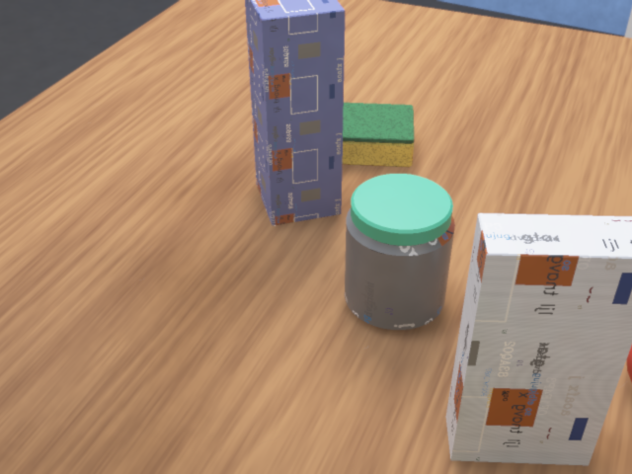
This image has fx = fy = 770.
distant one of the jar @ [398, 251], the box @ [545, 334]: The jar
extra depth of the surface at [325, 253] over the surface at [460, 417]: 20 cm
the surface at [385, 132] depth estimate: 79 cm
the surface at [242, 127] compared to the surface at [613, 208], nearer: The surface at [613, 208]
far object the surface at [142, 355] vs the surface at [467, 195]: The surface at [467, 195]
the jar @ [398, 251]–the box @ [545, 334] distance: 15 cm
distance from the surface at [385, 132] to the surface at [242, 127]: 17 cm
